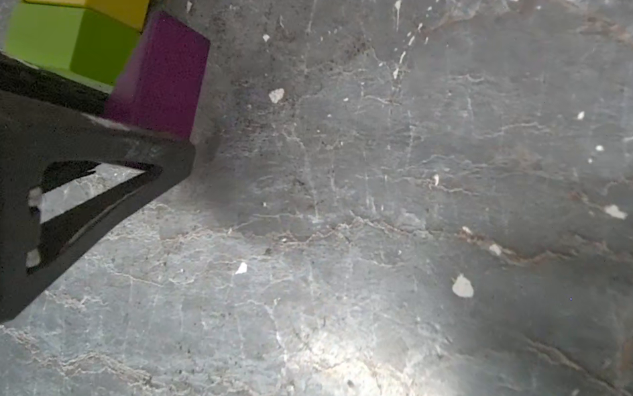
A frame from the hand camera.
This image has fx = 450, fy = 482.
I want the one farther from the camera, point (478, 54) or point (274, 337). point (274, 337)
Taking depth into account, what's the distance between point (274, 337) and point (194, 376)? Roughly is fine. about 45 mm
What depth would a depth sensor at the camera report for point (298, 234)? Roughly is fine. about 195 mm
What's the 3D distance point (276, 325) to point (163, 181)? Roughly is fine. about 70 mm
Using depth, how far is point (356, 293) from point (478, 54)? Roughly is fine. about 97 mm
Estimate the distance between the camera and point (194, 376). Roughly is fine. about 218 mm
